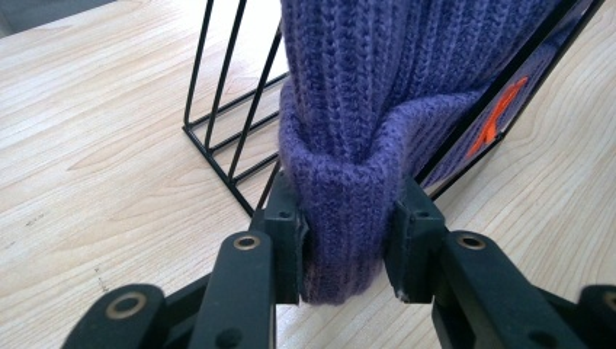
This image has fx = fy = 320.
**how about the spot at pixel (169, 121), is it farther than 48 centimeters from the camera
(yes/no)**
no

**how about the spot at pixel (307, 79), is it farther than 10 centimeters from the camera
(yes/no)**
no

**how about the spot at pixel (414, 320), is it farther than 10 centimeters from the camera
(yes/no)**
yes

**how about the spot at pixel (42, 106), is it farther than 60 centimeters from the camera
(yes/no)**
no

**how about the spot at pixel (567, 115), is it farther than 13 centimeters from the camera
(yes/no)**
yes

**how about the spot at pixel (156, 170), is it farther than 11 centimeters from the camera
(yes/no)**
yes

